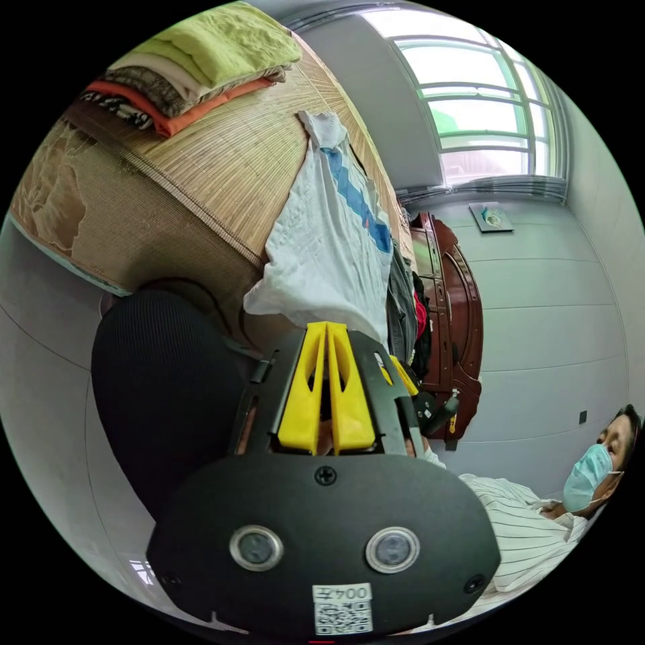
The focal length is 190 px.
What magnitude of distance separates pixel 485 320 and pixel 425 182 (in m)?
2.04

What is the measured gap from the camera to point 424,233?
1925 mm

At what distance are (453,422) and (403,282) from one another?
1.19 metres

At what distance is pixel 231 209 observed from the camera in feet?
0.60

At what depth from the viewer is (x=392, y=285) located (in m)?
0.85

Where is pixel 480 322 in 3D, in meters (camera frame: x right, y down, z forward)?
(1.437, -0.042, 1.412)

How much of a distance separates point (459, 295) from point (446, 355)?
69.2 centimetres

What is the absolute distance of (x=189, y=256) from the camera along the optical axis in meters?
0.18

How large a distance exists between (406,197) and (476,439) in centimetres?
300.5

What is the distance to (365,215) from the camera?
660 mm

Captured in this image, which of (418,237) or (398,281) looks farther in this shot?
(418,237)

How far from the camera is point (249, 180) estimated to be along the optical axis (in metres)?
0.20

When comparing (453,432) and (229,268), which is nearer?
(229,268)

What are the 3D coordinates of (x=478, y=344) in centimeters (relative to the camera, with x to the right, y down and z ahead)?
(137.2, 15.8, 136.2)

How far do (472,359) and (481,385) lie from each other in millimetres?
245

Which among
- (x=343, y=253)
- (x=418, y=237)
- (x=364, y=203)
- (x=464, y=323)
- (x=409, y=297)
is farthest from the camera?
(x=418, y=237)

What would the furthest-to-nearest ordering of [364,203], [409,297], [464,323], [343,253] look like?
[464,323] > [409,297] > [364,203] > [343,253]

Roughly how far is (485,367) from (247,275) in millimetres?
1937

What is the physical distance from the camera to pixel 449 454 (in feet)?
3.92

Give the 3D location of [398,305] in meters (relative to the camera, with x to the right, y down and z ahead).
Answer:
(0.321, -0.093, 0.793)

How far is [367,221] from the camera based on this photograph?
67.3 cm

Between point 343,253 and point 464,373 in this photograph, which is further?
point 464,373

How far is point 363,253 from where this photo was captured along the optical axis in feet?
1.88
